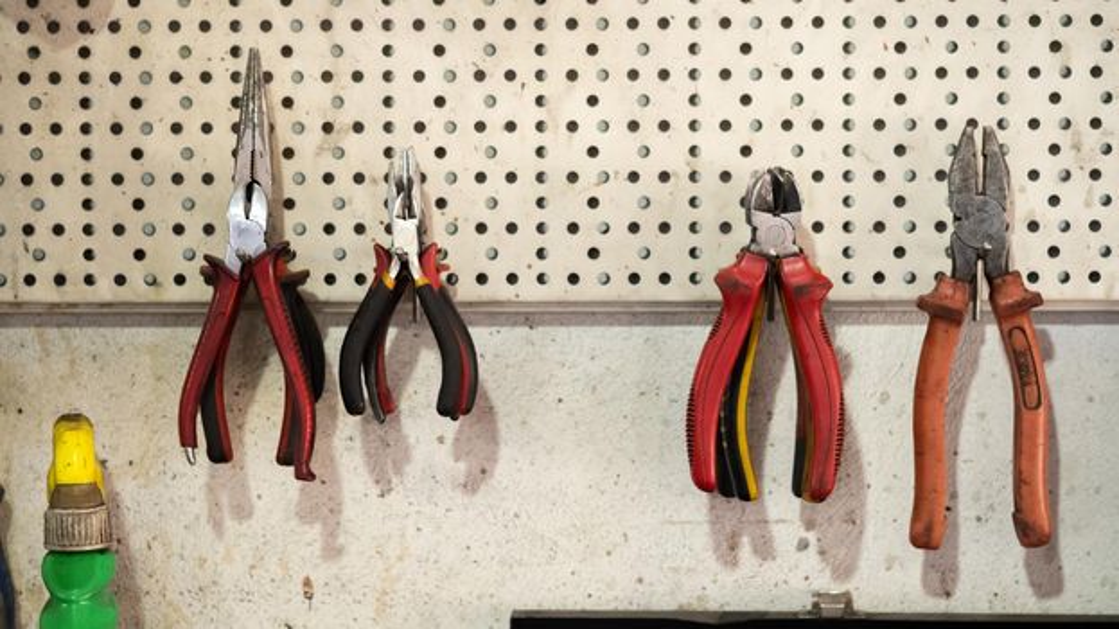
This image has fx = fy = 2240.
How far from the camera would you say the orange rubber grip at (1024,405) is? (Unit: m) 1.055
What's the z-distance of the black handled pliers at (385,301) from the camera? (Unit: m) 1.061
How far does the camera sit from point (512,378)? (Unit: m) 1.151
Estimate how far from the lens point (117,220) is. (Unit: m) 1.121
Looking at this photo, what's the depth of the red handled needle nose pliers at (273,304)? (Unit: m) 1.057
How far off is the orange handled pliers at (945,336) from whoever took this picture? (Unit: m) 1.060
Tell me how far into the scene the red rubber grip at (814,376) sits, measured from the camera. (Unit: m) 1.046
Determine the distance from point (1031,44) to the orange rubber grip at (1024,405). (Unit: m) 0.187
